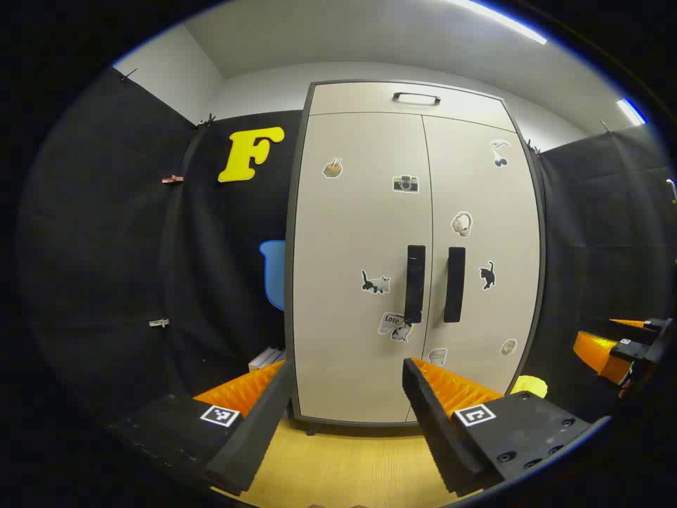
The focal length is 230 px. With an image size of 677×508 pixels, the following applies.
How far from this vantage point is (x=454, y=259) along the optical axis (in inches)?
13.06

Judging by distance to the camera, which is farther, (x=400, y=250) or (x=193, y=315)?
(x=193, y=315)

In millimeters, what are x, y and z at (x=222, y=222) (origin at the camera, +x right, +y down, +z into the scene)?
(-489, -151, 854)

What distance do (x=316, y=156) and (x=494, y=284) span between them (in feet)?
1.477

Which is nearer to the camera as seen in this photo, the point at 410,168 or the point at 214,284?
the point at 410,168

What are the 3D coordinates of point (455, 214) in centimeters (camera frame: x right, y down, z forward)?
(21.4, -8.3, 37.0)

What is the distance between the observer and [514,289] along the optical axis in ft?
1.131

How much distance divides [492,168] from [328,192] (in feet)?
1.143

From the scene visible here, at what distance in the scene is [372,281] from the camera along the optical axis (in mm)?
391

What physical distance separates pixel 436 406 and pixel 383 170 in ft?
1.357

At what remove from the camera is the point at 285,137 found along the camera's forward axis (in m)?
0.847

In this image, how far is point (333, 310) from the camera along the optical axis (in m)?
0.402

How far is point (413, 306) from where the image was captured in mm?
347

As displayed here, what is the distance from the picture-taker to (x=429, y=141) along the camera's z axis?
381mm

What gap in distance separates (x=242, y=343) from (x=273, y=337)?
0.529 ft

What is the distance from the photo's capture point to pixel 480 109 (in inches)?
14.22

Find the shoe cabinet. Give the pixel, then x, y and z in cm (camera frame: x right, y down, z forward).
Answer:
(416, 267), at (12.5, 2.5, 34.6)
